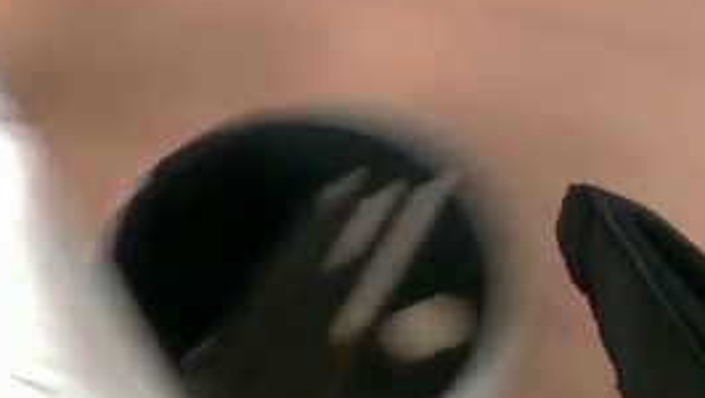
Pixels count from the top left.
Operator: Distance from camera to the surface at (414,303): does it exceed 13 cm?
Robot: Yes
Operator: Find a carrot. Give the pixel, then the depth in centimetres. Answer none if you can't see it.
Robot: none
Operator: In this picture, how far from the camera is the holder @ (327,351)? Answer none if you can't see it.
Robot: About 28.0 cm
